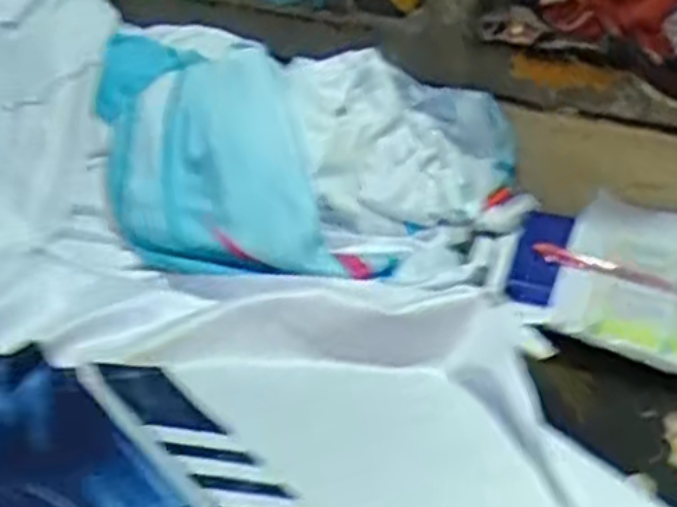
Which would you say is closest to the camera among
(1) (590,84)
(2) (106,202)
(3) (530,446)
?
(3) (530,446)

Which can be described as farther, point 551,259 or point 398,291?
point 551,259

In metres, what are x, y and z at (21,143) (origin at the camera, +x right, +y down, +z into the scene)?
(-0.273, -0.095, 0.865)

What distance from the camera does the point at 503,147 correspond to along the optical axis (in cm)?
96.0

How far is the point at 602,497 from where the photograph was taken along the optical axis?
23.22 inches

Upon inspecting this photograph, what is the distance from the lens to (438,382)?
2.272 ft

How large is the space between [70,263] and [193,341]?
15.2cm

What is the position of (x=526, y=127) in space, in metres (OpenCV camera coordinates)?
(0.182, -0.123, 0.951)

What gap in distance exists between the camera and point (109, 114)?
87.5cm

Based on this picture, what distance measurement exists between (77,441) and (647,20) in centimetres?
65.8

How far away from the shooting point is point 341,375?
27.00 inches

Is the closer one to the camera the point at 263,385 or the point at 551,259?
the point at 263,385

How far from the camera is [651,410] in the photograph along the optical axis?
69.0 centimetres

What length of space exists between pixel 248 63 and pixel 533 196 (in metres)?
0.304

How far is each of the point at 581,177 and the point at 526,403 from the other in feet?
1.167

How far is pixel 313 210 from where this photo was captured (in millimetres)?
817

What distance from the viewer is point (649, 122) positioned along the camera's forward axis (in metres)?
0.923

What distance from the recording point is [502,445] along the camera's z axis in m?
0.632

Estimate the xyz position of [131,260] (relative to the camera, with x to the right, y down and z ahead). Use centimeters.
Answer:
(-16.5, 0.5, 79.8)

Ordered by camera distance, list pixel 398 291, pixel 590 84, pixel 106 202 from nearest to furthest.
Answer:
pixel 398 291 → pixel 106 202 → pixel 590 84

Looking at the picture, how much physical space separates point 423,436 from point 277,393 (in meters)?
0.102

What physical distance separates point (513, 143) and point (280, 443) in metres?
0.457

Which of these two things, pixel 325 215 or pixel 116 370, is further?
pixel 325 215
